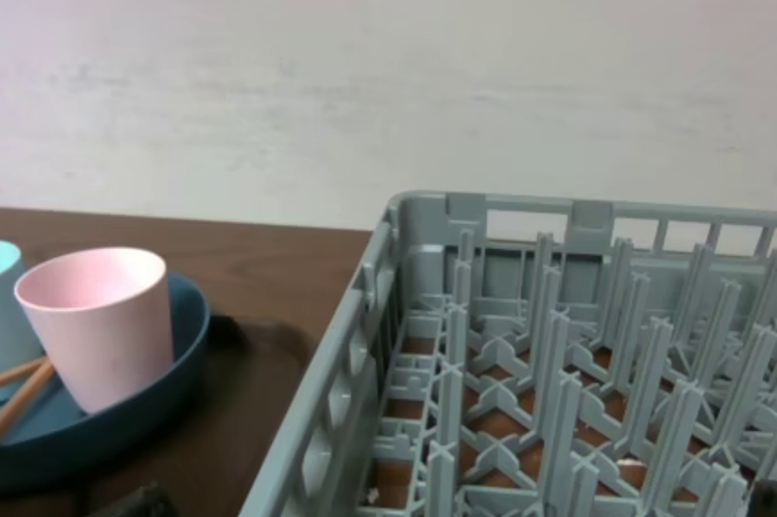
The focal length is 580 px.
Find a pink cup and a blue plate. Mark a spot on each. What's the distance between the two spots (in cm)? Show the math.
Pink cup: at (90, 339), depth ~ 29.9 cm
Blue plate: at (58, 440), depth ~ 27.9 cm
Difference across the image ~ 4.9 cm
Depth difference = 29.9 - 27.9 = 2.0 cm
Total distance = sqrt(difference across the image**2 + depth difference**2) = sqrt(4.9**2 + 2.0**2) = 5.3 cm
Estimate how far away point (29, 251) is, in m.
0.545
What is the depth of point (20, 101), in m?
0.573
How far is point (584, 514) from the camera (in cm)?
22.3
